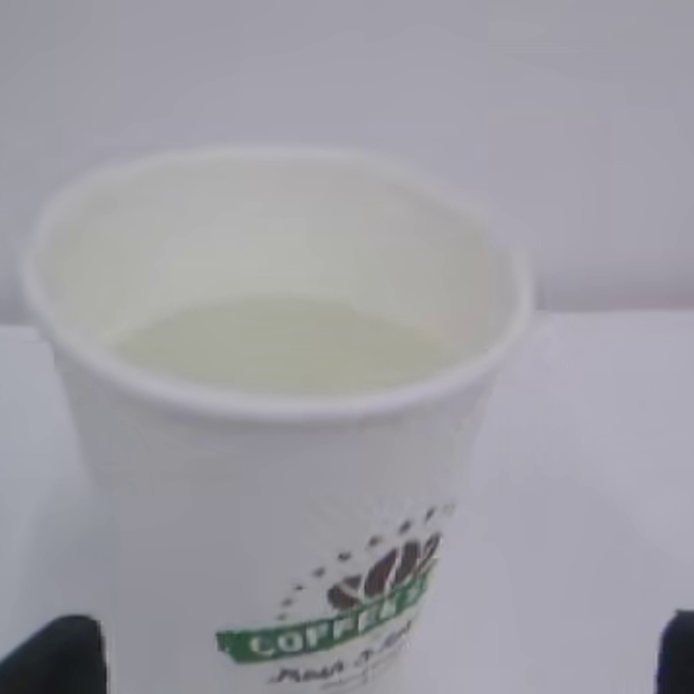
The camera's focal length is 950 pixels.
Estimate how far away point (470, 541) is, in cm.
28.0
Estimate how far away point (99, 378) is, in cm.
13.6
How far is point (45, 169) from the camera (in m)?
0.341
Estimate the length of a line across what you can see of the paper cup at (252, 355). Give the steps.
Physical span: about 13.4 cm
Opposite edges: (131, 692), (326, 154)
Apparent span = sqrt((326 - 131)^2 + (692 - 154)^2) = 572 px
